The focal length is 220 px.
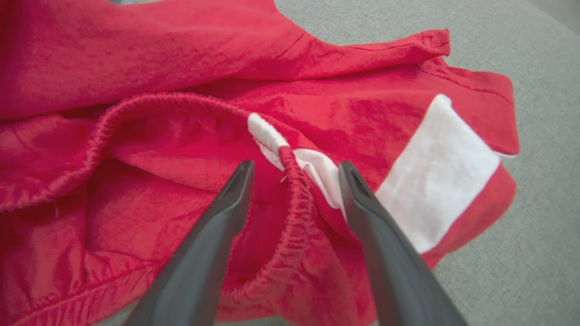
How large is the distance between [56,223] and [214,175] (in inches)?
2.84

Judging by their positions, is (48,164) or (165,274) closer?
(165,274)

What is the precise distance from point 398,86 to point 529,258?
139mm

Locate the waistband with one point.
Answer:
(299,199)

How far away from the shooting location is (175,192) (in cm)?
11.5

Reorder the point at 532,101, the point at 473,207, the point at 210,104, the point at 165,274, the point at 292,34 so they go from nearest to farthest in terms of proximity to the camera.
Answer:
the point at 165,274, the point at 473,207, the point at 210,104, the point at 292,34, the point at 532,101

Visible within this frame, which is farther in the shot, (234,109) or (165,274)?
(234,109)

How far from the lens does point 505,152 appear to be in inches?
4.89

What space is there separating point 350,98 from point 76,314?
15.9 cm

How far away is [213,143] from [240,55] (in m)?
0.05

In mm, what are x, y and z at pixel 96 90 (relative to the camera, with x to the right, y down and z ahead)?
(-77, -27, 85)

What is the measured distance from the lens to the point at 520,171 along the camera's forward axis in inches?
6.18

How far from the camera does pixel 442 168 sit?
90 millimetres

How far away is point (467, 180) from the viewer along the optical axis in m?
0.08

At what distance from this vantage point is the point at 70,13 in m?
0.07

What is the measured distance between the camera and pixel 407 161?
0.10m

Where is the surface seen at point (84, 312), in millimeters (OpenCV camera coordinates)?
(-83, 63, 83)

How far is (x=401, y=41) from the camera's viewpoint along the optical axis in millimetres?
154
